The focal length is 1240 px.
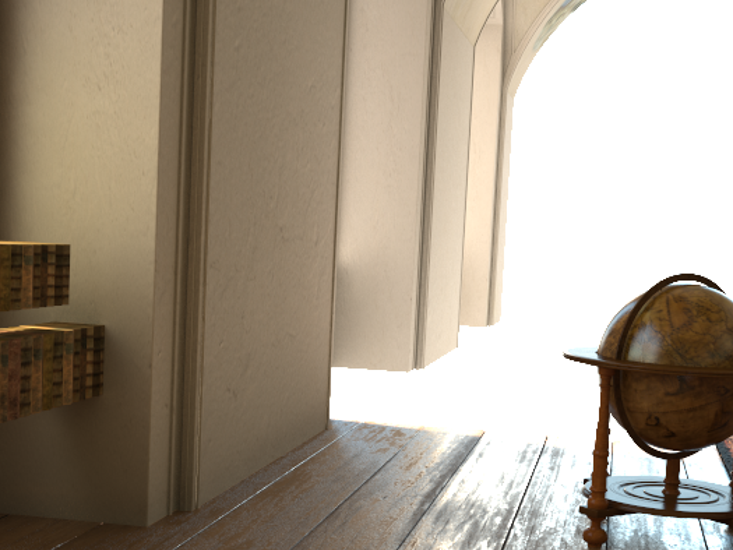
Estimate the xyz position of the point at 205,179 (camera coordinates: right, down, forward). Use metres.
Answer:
(-0.86, -0.51, 6.73)

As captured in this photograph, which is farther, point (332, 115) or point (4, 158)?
point (332, 115)

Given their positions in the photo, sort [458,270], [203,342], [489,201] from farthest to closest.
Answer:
1. [489,201]
2. [458,270]
3. [203,342]

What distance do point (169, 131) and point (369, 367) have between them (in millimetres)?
7998

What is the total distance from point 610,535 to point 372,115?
822 centimetres

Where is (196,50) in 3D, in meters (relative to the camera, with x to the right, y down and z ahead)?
(-0.89, -1.17, 6.66)

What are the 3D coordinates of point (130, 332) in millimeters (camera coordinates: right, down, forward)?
(-1198, 298, 6346)

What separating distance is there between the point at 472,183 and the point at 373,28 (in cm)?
799

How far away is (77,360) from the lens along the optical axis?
6.07m

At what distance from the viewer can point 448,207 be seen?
1584 centimetres

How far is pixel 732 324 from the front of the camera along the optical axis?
6290 mm

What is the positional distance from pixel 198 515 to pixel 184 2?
8.87ft

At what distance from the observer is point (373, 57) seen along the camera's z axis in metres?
14.1

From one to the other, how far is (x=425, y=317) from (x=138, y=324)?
27.3 feet

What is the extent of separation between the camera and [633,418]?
640 centimetres

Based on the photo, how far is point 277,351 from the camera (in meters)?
8.28

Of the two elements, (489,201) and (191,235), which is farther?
(489,201)

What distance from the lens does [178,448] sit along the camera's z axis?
675 cm

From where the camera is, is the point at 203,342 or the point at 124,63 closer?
the point at 124,63

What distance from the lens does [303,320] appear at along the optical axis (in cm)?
892

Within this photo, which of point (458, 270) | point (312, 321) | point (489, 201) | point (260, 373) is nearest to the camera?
point (260, 373)

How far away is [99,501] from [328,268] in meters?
3.59

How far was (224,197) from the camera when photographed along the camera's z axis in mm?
7040
